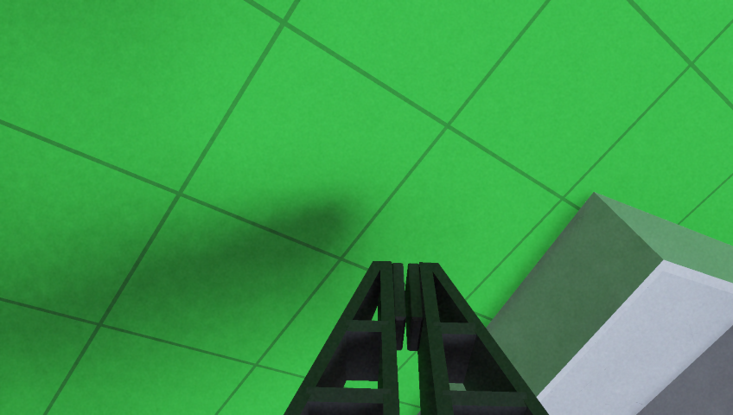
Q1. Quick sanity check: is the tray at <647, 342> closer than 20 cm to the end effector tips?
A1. yes

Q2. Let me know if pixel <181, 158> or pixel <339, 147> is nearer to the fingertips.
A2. Pixel <339, 147> sits closer.

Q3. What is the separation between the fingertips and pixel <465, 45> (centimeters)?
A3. Something like 6.0 cm.

